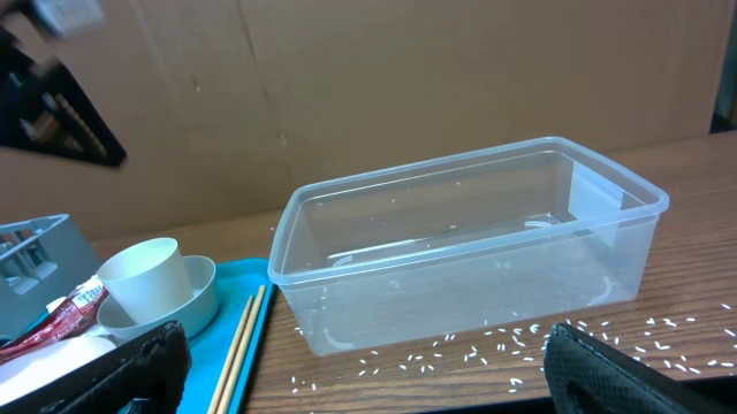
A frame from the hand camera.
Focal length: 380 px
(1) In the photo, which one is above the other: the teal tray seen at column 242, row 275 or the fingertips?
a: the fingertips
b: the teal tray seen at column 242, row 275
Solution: b: the teal tray seen at column 242, row 275
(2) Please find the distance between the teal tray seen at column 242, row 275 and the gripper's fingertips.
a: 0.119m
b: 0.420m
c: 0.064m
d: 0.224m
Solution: b: 0.420m
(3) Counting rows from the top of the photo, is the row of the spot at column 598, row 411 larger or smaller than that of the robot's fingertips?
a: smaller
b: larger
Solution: b: larger
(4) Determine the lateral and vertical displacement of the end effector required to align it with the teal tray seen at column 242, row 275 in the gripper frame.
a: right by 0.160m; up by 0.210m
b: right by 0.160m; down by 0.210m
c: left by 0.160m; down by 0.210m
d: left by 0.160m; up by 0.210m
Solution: c: left by 0.160m; down by 0.210m
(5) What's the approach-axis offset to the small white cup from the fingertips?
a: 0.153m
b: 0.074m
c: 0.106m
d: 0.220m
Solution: d: 0.220m
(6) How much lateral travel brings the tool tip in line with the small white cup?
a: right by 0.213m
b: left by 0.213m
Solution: b: left by 0.213m
